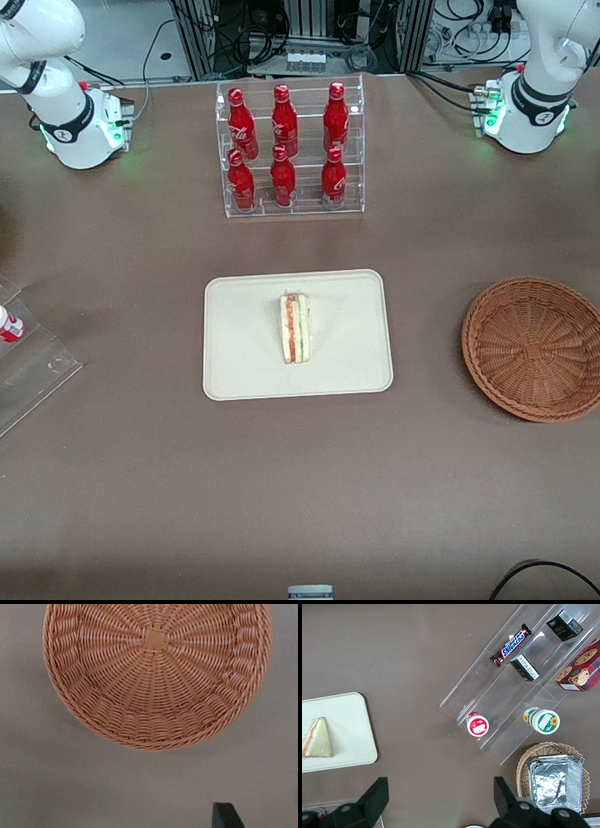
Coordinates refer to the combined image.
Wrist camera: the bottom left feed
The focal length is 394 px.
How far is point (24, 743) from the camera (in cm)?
61.1
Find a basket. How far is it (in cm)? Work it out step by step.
Pixel: (69, 636)
Opposite edges: (43, 636), (271, 636)
Apparent size = 271 − 43 = 228 px
Physical size ≈ 29.0 cm
Distance = focal length × physical size ÷ apparent size = 394 × 29.0 ÷ 228 = 50.1 cm
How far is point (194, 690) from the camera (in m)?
0.557
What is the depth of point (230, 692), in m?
0.529
